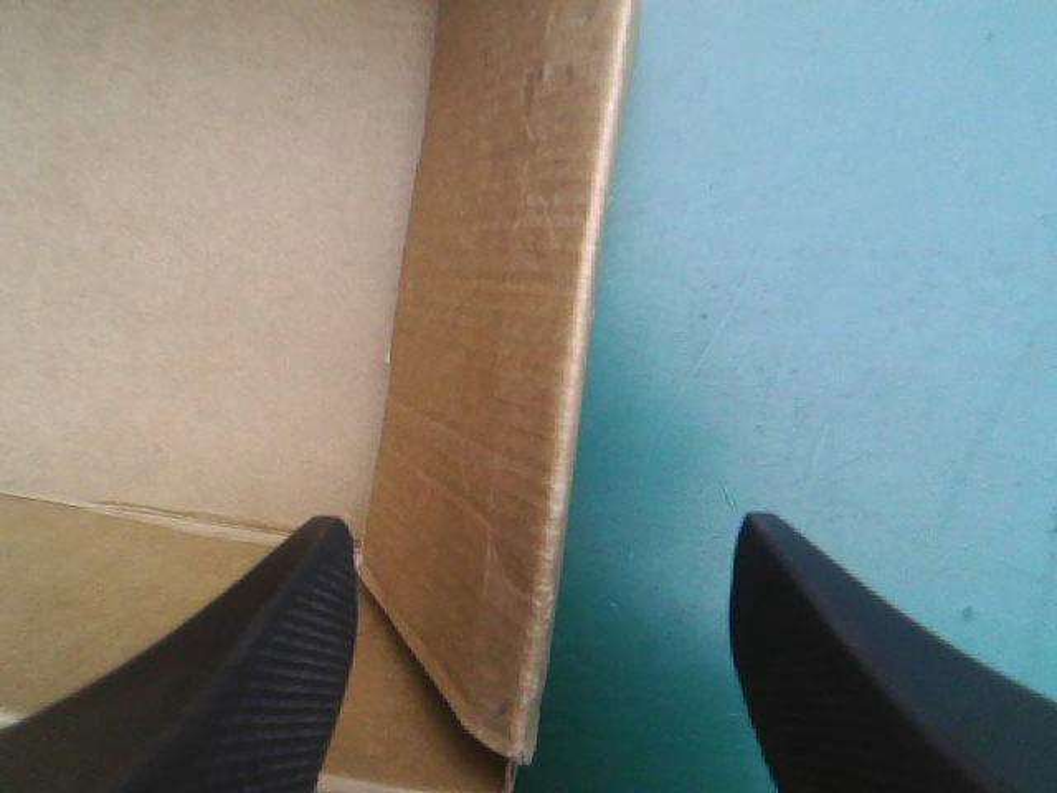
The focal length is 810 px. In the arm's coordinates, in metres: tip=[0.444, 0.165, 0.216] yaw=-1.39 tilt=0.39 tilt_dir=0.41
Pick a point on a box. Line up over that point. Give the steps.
Box: pixel (299, 230)
Going straight down, the gripper lands at: (539, 558)
Error right in the image: about -0.083 m
Error up in the image: about 0.070 m
Image right, in the arm's axes = (cos(yaw), sin(yaw)) = (cos(-1.39), sin(-1.39)) = (0.180, -0.984)
Image up, in the arm's axes = (-sin(yaw), cos(yaw)) = (0.984, 0.180)
Move = error right * image right + error up * image up = -0.083 * (0.180, -0.984) + 0.070 * (0.984, 0.180) = (0.054, 0.094) m
Goal = tip + move = (0.444, 0.165) + (0.054, 0.094) = (0.498, 0.259) m
Distance to move = sqrt(0.054^2 + 0.094^2) = 0.108 m
Lined up already (within 0.02 m)? 0.108 >= 0.02, so no
